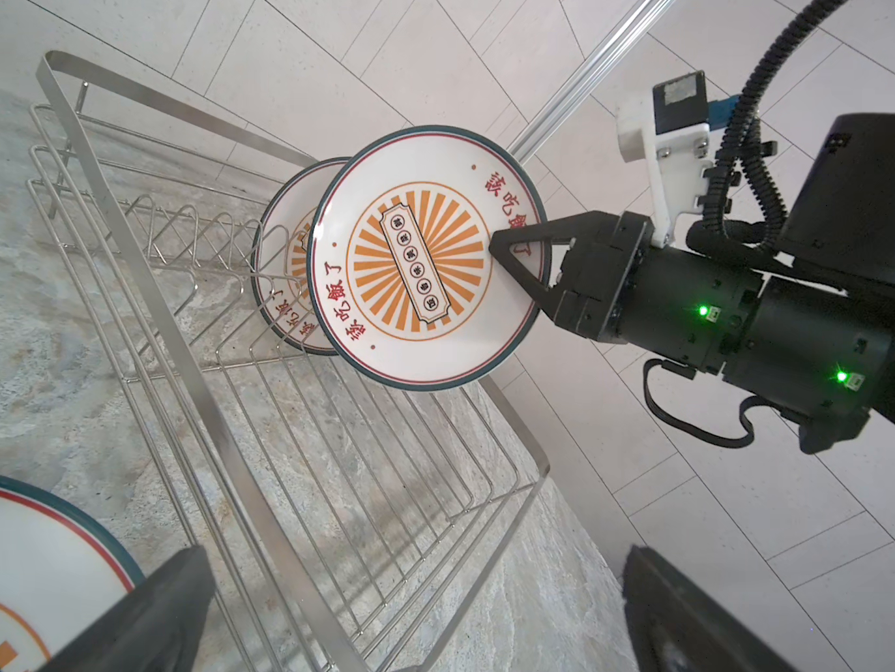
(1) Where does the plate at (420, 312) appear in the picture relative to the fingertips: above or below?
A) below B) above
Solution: B
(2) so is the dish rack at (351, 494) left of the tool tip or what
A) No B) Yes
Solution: B
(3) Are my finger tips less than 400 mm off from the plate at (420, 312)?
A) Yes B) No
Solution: A
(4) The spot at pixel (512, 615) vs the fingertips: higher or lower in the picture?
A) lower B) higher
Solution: A
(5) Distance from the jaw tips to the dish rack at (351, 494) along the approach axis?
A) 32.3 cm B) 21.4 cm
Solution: B
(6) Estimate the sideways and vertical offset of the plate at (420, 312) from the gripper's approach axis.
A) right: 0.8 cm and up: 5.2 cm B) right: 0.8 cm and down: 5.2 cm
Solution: B
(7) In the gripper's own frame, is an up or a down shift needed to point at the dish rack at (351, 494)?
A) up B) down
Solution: B
